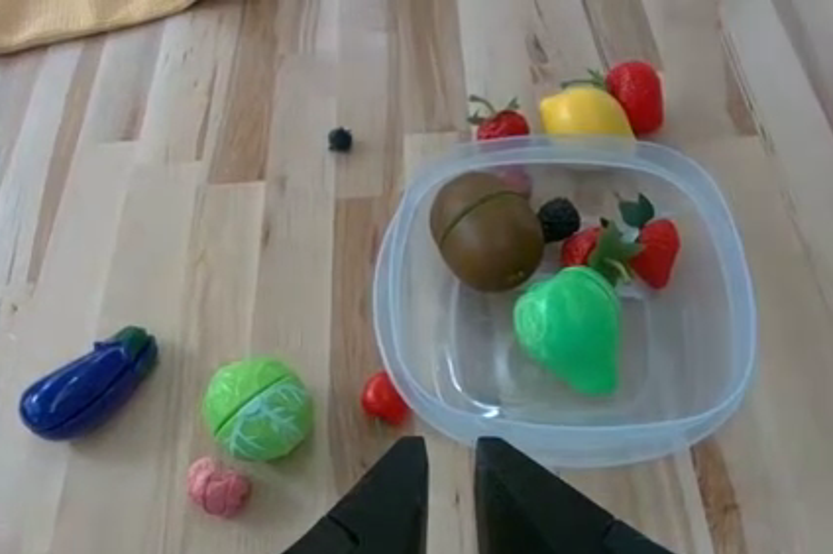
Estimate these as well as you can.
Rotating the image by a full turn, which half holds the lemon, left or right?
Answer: right
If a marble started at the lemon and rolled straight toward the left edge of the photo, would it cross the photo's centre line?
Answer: yes
